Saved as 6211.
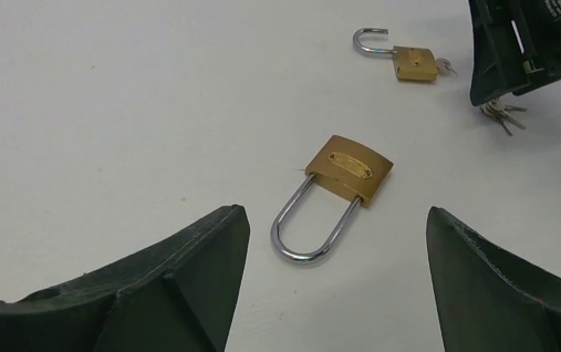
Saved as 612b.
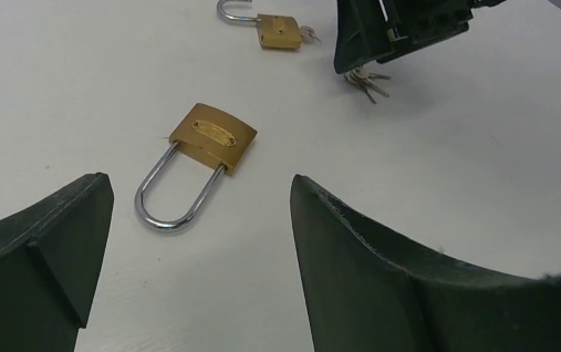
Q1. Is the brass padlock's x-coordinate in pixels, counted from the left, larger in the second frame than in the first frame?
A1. no

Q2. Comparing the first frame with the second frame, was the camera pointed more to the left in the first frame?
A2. yes

